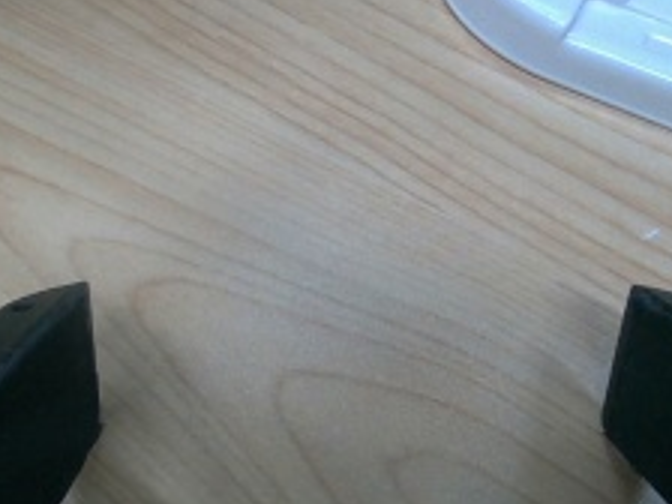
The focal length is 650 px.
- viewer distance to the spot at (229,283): 4 in
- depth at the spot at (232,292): 4 in
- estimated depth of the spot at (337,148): 5 in
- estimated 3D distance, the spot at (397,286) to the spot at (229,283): 1 in
